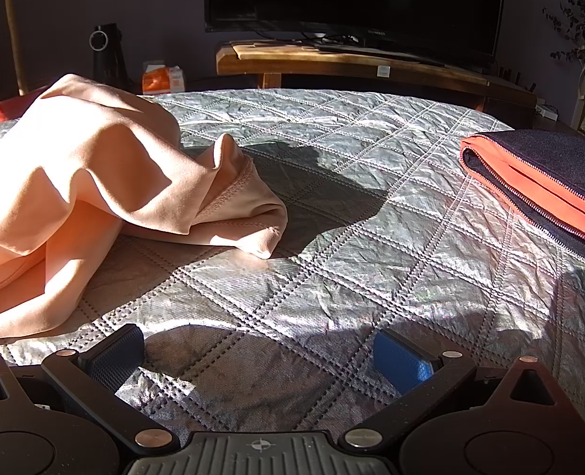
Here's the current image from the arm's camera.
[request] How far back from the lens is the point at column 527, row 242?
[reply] 231 millimetres.
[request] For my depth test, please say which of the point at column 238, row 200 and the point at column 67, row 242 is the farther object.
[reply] The point at column 238, row 200.
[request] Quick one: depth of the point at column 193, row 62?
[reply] 1039 millimetres.
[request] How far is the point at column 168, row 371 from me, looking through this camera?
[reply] 135 millimetres.
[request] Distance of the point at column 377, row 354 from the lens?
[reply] 134 millimetres.
